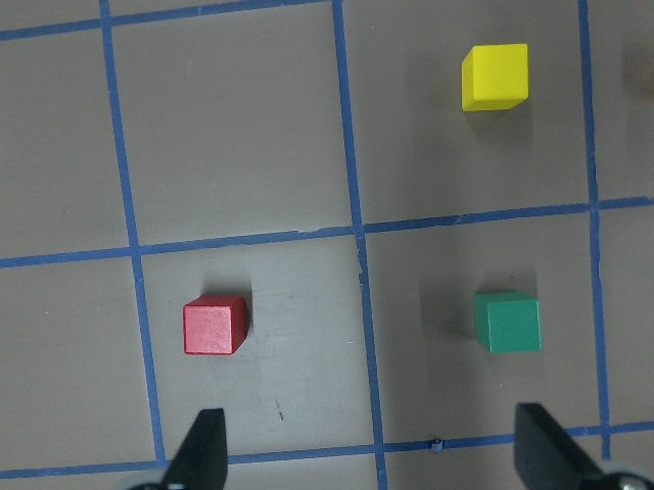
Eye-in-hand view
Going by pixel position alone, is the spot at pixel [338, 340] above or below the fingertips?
above
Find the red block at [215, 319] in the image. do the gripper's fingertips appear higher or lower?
lower
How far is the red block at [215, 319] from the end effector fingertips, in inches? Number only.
12.5
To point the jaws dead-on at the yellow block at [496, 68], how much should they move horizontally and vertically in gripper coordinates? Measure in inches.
right: 5.3, up: 7.3
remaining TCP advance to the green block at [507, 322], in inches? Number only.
11.1
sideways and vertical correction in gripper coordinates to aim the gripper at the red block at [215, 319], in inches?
left: 4.9, down: 1.8
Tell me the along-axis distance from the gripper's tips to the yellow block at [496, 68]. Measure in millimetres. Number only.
290
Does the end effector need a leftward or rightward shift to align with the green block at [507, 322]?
right
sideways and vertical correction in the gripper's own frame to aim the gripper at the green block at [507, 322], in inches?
right: 6.0, down: 1.8
